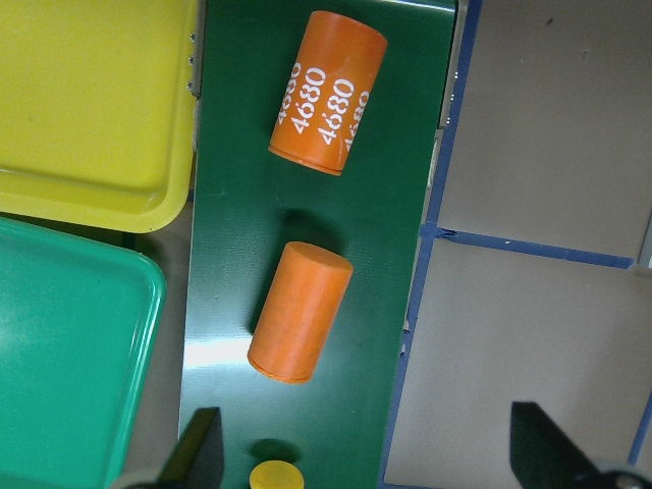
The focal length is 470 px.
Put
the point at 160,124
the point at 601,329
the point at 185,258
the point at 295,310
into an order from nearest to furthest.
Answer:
the point at 295,310, the point at 160,124, the point at 185,258, the point at 601,329

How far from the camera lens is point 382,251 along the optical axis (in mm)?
319

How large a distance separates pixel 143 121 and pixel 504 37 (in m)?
0.282

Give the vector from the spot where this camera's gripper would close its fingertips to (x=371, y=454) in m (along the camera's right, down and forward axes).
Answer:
(0.020, 0.097, 0.189)

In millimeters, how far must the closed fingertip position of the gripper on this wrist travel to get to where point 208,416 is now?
52

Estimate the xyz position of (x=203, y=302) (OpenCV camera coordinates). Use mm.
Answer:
(-84, 39, 320)

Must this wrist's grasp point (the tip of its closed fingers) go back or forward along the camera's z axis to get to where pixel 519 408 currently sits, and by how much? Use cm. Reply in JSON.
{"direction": "back", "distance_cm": 1.9}

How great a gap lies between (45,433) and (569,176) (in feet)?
1.612

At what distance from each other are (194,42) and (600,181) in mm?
334

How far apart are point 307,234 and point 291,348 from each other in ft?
0.245

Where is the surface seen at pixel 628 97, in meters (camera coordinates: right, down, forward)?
(0.241, -0.119, 0.379)

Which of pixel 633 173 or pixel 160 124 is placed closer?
pixel 160 124

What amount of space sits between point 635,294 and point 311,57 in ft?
1.161

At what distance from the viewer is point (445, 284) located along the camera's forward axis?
40.2 cm

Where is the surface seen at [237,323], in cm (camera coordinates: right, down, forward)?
(-6.2, 5.4, 32.5)

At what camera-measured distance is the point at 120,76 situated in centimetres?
34.8

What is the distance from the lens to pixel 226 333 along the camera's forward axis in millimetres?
326

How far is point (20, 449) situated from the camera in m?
0.404

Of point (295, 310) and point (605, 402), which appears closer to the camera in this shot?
point (295, 310)

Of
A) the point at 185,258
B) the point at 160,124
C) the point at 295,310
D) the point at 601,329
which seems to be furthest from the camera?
the point at 601,329

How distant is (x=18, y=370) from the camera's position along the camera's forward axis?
38.9 centimetres

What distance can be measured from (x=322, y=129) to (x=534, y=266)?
0.799 ft

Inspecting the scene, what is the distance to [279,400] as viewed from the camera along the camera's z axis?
1.112 ft

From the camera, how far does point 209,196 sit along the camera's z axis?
1.003ft

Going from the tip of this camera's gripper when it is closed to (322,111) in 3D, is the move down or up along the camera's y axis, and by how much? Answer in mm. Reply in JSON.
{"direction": "up", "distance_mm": 130}

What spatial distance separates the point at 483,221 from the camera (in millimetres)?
392
